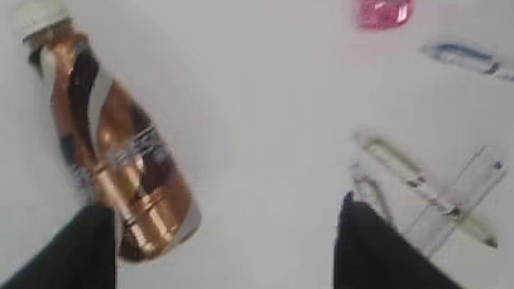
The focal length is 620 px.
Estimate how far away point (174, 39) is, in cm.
40.9
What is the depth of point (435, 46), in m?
0.465
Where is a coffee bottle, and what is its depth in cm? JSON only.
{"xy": [107, 149], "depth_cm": 34.1}
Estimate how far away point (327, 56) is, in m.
0.440
